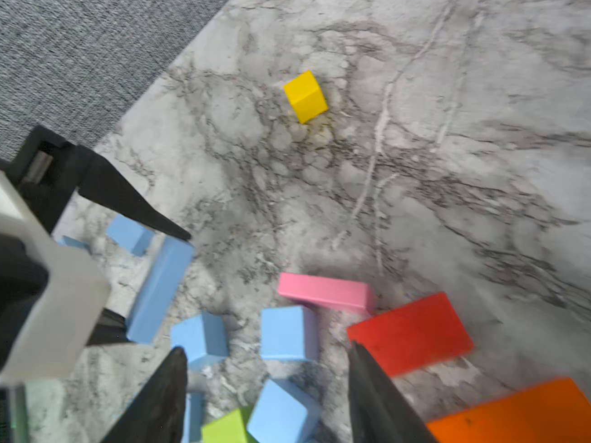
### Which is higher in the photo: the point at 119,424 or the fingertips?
The fingertips

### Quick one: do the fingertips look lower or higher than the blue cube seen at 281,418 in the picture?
Higher

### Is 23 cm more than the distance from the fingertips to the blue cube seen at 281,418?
Yes

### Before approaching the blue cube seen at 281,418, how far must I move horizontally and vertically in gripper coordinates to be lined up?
Right by 0.7 cm, down by 10.4 cm

